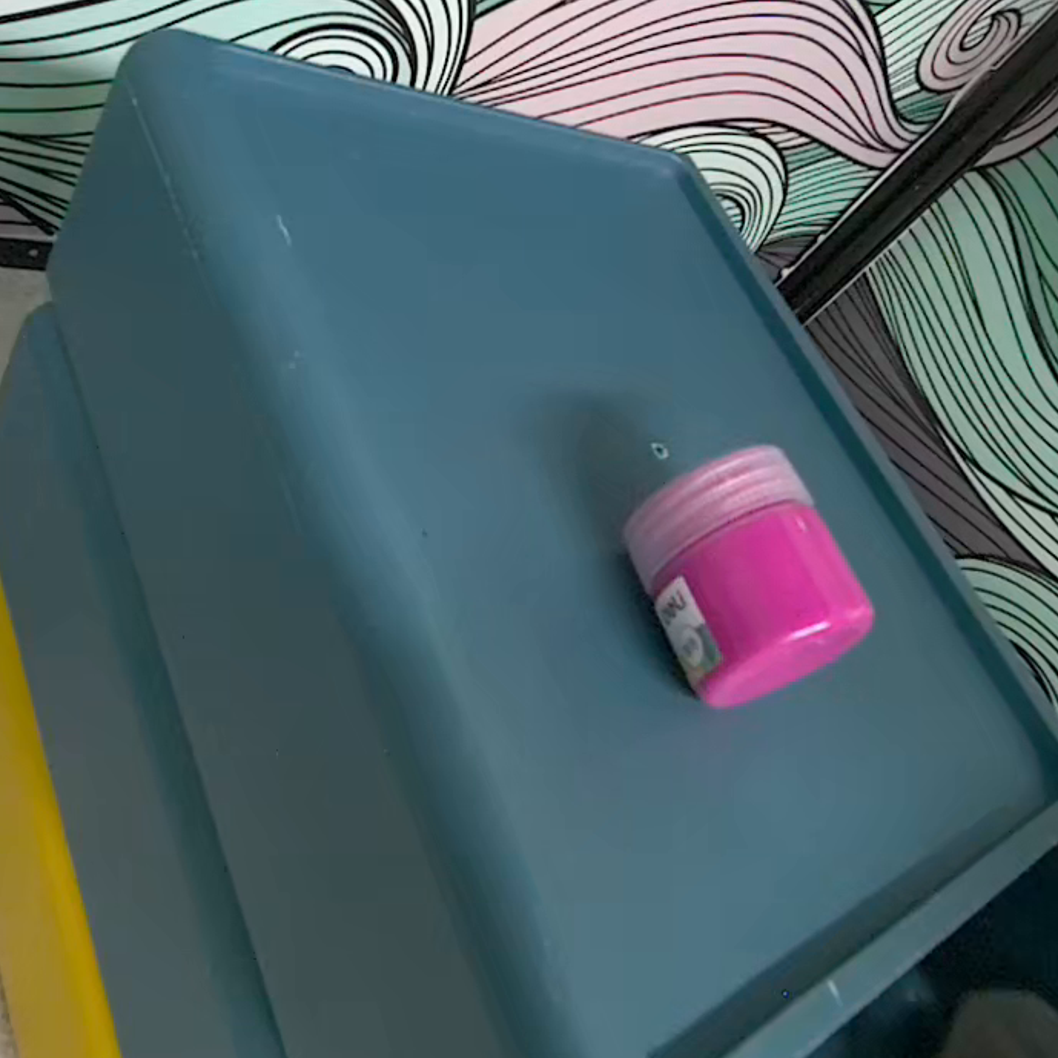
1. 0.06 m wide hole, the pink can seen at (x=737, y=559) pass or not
yes
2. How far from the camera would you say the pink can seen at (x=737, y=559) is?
19.2 cm
